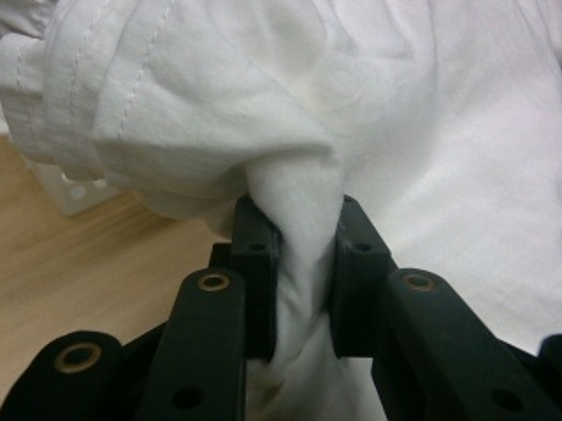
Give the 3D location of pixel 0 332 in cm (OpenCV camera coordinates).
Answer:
(-14.7, 6.4, 19.0)

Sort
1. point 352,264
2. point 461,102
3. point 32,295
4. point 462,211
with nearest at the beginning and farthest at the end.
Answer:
point 352,264 < point 462,211 < point 461,102 < point 32,295

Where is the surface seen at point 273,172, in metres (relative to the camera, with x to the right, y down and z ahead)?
(-0.002, -0.009, 0.088)

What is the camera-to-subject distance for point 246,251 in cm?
7.8

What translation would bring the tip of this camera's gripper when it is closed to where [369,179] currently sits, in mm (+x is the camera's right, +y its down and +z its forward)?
(25, -17, 7)

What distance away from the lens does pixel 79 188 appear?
0.224 m

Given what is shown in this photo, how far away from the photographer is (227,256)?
0.294 ft

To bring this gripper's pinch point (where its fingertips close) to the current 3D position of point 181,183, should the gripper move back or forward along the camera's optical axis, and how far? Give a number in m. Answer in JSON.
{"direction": "back", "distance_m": 0.019}

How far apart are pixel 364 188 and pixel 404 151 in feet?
0.081

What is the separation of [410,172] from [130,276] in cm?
16.6

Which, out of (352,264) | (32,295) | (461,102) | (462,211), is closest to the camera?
(352,264)

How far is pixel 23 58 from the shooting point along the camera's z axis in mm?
93

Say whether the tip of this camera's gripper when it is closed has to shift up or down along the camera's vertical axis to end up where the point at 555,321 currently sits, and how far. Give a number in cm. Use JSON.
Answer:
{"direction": "down", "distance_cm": 3.0}

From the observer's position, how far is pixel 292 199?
8.8 cm

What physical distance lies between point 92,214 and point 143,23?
0.185m

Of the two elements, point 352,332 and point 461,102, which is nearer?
point 352,332

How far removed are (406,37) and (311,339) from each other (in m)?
0.117

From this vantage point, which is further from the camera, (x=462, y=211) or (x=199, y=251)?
(x=199, y=251)

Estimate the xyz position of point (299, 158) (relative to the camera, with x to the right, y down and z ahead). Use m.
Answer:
(0.004, -0.012, 0.088)

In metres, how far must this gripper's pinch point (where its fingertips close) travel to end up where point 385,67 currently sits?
0.062

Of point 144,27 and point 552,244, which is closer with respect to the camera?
point 144,27

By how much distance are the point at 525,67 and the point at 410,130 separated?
0.087 metres

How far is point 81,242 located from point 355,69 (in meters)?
0.195

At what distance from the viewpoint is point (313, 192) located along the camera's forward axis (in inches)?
3.50

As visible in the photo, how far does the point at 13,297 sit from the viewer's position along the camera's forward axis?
0.202 meters

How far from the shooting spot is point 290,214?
8.8cm

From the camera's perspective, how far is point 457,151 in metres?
0.151
